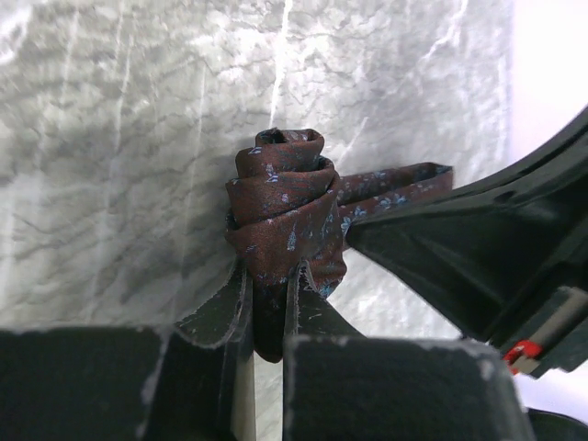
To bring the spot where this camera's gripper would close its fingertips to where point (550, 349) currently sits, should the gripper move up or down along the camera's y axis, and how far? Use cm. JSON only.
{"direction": "down", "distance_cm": 2.9}

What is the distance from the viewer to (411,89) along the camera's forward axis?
289mm

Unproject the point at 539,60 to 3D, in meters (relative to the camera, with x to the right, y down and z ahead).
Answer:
(0.334, -0.220, 0.481)

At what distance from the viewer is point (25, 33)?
0.378 ft

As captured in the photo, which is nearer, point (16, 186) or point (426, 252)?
point (16, 186)

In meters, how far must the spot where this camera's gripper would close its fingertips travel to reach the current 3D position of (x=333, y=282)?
0.035

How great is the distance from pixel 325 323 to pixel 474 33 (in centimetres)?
40.5

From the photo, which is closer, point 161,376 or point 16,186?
point 161,376

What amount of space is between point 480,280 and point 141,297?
144mm

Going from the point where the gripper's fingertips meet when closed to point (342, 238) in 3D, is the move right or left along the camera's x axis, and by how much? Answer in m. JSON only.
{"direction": "right", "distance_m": 0.031}

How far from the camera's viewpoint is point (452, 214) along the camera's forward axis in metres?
0.150

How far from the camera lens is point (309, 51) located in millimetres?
205

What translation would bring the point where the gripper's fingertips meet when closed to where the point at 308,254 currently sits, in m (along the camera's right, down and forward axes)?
(0.012, -0.005, -0.007)

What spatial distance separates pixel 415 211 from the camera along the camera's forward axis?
0.536 feet

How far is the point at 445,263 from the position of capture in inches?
6.31

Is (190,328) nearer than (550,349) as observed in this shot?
Yes

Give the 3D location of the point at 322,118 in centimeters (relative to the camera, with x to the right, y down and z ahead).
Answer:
(1.8, -6.3, 21.9)

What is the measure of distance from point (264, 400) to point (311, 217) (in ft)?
0.422

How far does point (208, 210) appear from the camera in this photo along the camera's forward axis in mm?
169

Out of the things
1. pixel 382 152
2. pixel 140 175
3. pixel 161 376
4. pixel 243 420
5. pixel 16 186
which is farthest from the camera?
pixel 382 152

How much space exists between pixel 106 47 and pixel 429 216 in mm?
146

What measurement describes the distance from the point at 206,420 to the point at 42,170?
0.109m

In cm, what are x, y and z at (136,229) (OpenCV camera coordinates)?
(-6.4, 0.3, 14.6)

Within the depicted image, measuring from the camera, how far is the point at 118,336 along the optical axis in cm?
3.3

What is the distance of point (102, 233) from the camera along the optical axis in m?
0.137

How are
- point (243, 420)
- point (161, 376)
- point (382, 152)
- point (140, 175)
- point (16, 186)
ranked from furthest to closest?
point (382, 152) → point (140, 175) → point (16, 186) → point (243, 420) → point (161, 376)

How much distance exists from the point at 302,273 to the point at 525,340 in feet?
0.296
